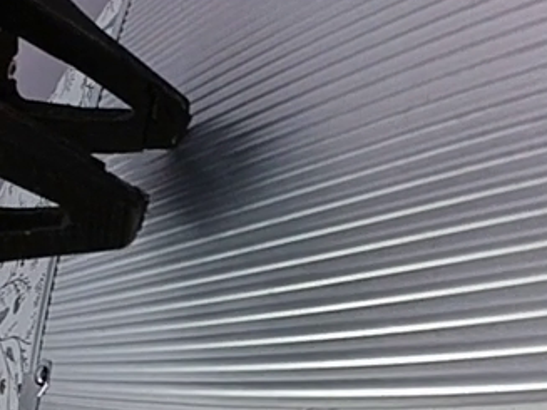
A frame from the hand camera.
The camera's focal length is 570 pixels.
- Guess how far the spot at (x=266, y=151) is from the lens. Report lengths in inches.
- Roughly 4.7 in from the viewpoint.
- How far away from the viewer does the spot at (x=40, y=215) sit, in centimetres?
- I'd say 11.9 cm.
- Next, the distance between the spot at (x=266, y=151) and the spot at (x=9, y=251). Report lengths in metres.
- About 0.061 m.
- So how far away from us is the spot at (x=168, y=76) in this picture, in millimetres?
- About 172 mm.
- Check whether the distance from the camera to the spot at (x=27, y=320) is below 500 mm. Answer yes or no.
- Yes
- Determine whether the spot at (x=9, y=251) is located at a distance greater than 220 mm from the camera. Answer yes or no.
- No
